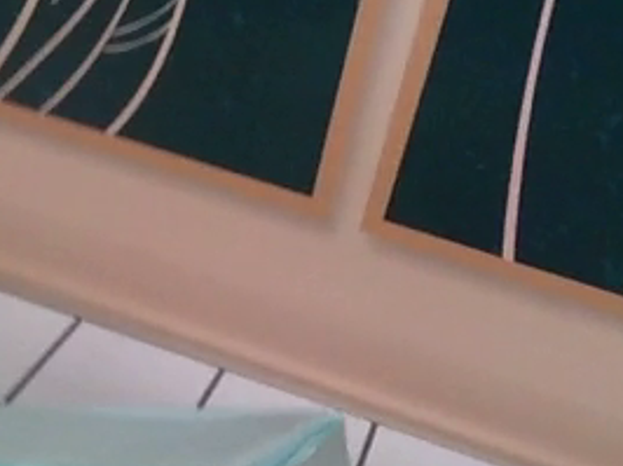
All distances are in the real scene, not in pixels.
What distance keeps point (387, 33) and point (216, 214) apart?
0.148 meters

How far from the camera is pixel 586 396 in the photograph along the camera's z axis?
0.557 m

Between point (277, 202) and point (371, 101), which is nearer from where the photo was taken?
point (371, 101)

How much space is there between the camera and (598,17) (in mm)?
476

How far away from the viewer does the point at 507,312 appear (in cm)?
54.9

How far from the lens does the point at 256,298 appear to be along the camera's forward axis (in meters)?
0.589

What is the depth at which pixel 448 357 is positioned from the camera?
22.46 inches

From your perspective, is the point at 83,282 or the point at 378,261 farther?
the point at 83,282

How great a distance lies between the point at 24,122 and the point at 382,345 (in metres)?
0.265

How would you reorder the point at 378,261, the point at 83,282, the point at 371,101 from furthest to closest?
the point at 83,282, the point at 378,261, the point at 371,101

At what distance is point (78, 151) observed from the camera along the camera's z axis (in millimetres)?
580

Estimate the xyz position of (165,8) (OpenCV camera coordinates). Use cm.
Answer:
(-8.2, -12.3, 52.9)

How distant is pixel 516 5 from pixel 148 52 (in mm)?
200

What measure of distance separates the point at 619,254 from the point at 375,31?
17.5 cm

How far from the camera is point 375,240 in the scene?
0.552 m

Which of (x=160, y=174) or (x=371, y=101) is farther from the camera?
(x=160, y=174)

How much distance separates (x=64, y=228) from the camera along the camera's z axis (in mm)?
607

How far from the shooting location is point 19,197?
60.7 cm

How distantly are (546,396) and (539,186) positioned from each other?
0.132m

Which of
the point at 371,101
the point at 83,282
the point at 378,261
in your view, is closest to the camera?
the point at 371,101

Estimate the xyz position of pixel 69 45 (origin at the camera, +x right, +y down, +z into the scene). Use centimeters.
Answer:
(-14.4, -11.0, 55.4)

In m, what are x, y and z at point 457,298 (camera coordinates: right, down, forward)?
(0.084, 0.039, 0.554)

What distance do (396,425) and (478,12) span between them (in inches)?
9.60
